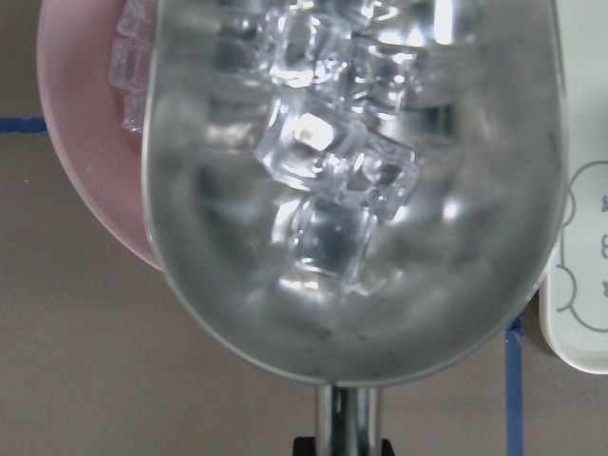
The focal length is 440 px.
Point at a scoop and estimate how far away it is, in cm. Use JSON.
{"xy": [355, 159], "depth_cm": 15.1}
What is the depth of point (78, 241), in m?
0.270
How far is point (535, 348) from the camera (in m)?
0.266
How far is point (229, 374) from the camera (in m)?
0.269
